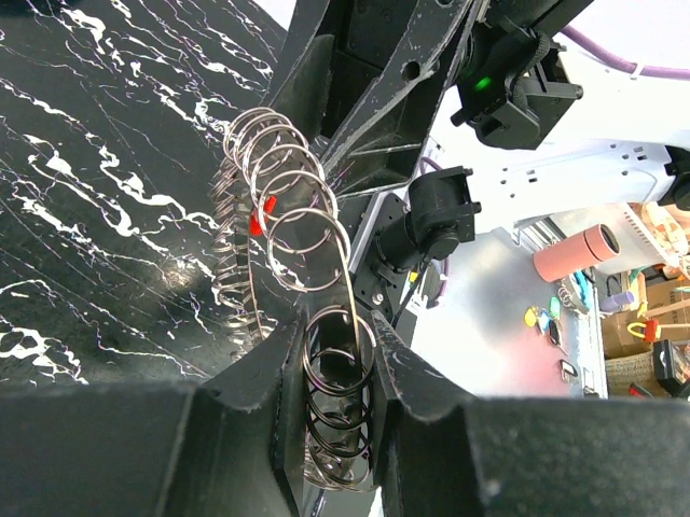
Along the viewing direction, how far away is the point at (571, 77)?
Estimated at 0.315 m.
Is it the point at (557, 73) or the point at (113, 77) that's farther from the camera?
The point at (113, 77) is deeper.
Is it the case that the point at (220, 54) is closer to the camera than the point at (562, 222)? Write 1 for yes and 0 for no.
1
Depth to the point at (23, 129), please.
0.362 m or so.
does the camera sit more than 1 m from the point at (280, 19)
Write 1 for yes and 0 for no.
0
